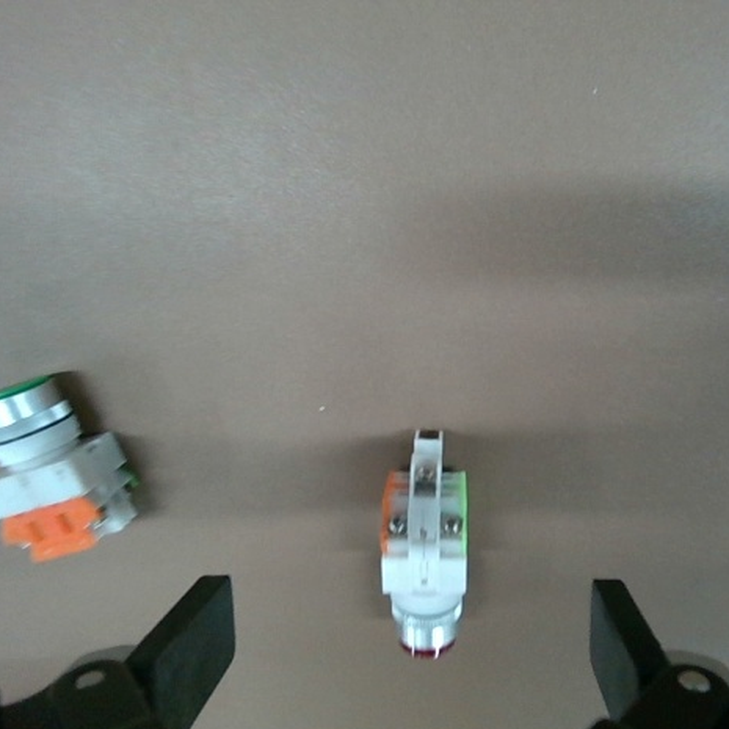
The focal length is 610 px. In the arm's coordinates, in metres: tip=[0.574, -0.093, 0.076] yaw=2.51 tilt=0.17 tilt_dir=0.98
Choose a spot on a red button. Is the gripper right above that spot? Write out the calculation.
Red button: pixel (425, 541)
Spot straight below the gripper: (418, 531)
Gap right in the picture ~ 0.002 m
Gap up in the picture ~ -0.004 m
Picture right, in the arm's axes = (cos(yaw), sin(yaw)) = (cos(2.51), sin(2.51)) = (-0.807, 0.590)
Picture up, in the arm's axes = (-sin(yaw), cos(yaw)) = (-0.590, -0.807)
Move = gap right * picture right + gap up * picture up = 0.002 * (-0.807, 0.590) + (-0.004) * (-0.590, -0.807) = (0.001, 0.004) m
Target = tip + move = (0.574, -0.093) + (0.001, 0.004) = (0.575, -0.089) m
Length of the move = sqrt(0.001**2 + 0.004**2) = 0.004 m
Lined up (within 0.02 m)? 0.004 < 0.02, so yes
